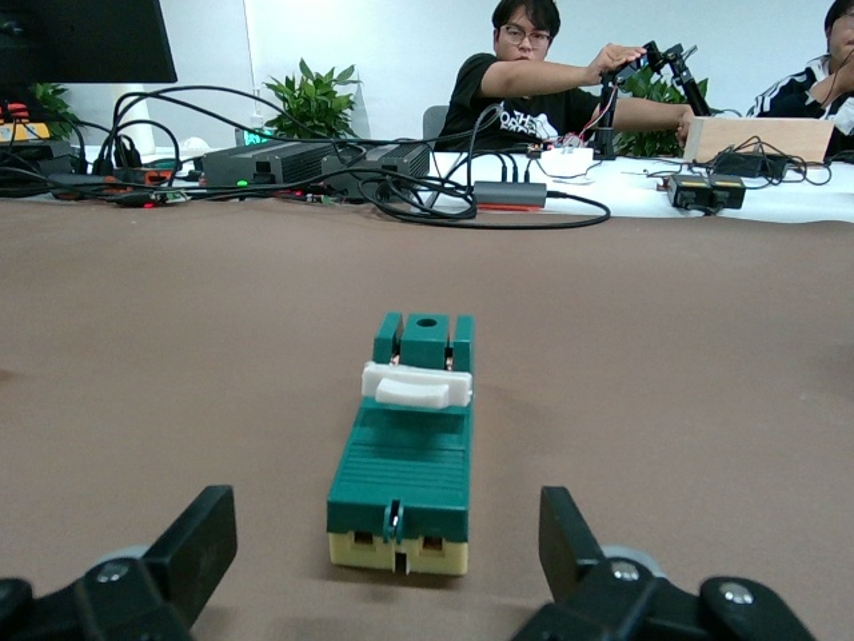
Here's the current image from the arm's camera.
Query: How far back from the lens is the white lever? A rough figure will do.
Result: 17 cm, roughly.
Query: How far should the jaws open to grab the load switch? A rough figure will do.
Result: Close to 4 cm.
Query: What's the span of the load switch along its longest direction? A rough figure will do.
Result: It measures roughly 10 cm.
